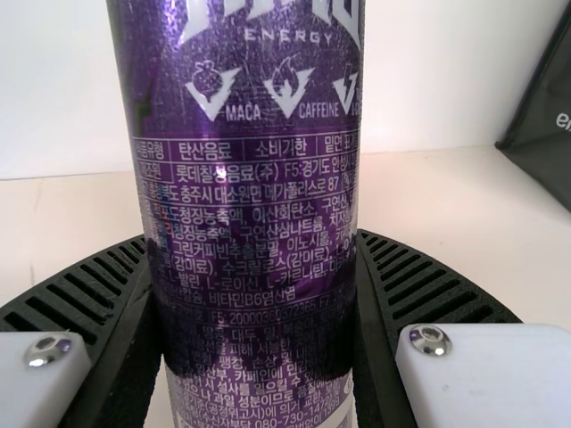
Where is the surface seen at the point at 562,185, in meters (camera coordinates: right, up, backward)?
(0.215, 0.018, -0.267)

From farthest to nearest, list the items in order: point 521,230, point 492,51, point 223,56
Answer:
point 492,51 > point 521,230 > point 223,56

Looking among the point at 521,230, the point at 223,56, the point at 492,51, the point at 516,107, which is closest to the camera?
the point at 223,56

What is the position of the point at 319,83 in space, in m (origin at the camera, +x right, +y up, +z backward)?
(0.007, 0.025, -0.070)

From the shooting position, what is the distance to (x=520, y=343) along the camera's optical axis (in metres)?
0.06

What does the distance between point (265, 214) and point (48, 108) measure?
0.24 metres

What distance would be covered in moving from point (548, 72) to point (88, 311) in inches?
13.72

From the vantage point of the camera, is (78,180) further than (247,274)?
Yes

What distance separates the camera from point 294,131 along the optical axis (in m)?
0.07

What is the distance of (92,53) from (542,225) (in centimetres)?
33.3

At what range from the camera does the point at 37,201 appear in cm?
24.1

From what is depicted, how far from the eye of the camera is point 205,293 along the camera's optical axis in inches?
3.03

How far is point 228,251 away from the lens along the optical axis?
73mm

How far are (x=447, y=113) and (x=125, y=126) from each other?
263 millimetres

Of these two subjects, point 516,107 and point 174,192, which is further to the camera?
point 516,107

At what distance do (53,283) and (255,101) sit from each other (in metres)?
0.07

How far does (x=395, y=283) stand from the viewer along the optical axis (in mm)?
94

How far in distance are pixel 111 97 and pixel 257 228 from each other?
8.56 inches

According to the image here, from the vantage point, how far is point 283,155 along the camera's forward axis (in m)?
0.07

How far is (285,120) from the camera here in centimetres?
6.8

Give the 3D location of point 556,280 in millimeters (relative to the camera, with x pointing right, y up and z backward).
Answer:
(170, -45, -217)

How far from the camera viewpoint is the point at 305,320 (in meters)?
0.08
